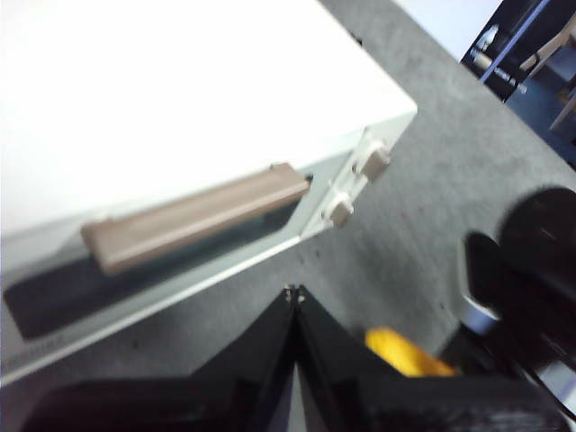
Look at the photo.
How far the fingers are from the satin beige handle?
Estimated at 0.119 meters.
